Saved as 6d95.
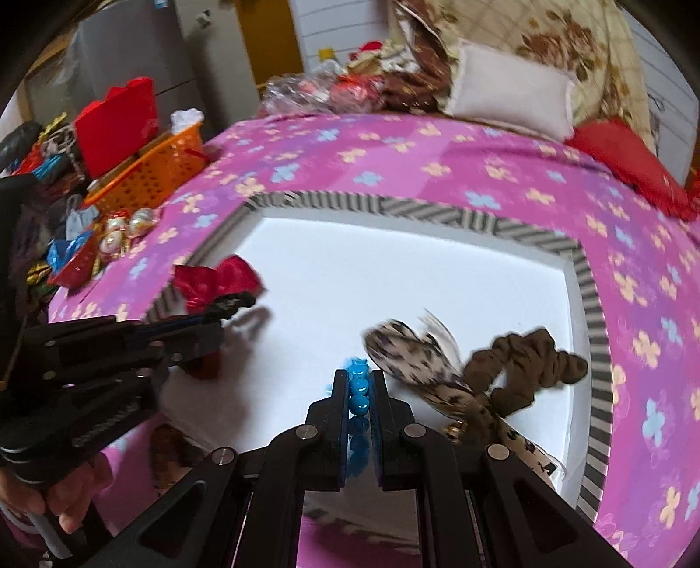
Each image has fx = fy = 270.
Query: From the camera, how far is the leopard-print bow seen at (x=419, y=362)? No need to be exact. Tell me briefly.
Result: It's roughly 13 cm from the lens.
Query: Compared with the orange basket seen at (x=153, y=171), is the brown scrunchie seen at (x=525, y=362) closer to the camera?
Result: Yes
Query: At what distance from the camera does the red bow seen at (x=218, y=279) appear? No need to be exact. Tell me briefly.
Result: Roughly 21 cm from the viewpoint.
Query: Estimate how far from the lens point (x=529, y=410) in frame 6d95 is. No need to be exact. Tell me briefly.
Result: It's roughly 13 cm from the lens.
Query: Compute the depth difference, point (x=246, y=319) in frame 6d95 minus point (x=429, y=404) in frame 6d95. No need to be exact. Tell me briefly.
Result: Just about 6 cm.
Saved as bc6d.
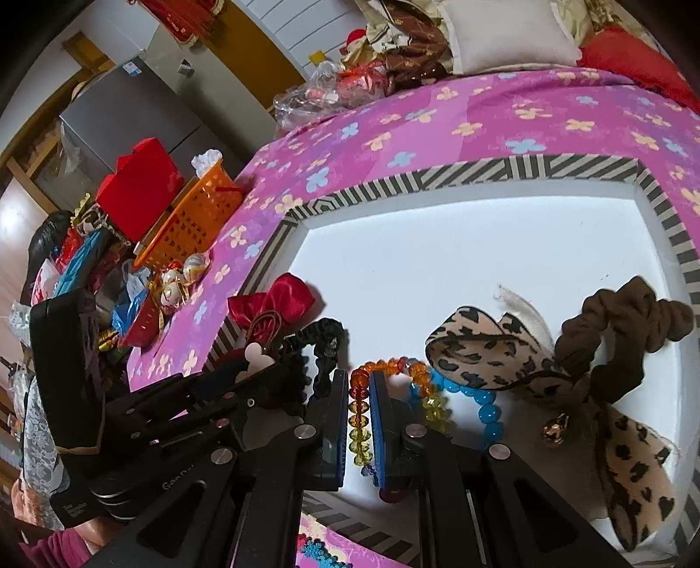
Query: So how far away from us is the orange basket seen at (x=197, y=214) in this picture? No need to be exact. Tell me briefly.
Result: It's roughly 49 cm from the lens.
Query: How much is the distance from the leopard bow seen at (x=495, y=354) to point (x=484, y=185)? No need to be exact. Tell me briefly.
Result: Somewhere around 14 cm.
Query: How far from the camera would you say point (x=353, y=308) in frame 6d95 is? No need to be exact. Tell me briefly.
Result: 20 cm from the camera.
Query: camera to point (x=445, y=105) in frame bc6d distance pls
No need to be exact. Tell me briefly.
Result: I'd estimate 29 cm.
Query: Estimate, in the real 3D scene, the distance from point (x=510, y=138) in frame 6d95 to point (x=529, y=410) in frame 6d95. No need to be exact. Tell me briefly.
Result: They're about 48 cm apart.
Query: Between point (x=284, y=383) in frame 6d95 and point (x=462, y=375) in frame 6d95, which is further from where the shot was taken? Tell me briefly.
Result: Point (x=284, y=383) in frame 6d95, I'd say.
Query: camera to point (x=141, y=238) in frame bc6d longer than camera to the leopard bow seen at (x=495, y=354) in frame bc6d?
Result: Yes
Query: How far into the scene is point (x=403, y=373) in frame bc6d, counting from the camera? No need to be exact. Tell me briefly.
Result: Depth: 14 cm.
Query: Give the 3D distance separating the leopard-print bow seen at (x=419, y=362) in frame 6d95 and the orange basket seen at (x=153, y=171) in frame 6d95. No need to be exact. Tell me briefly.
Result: It comes to 60 cm.
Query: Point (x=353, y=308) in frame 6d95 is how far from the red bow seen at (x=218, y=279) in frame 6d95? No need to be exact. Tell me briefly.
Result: Around 12 cm, point to point.
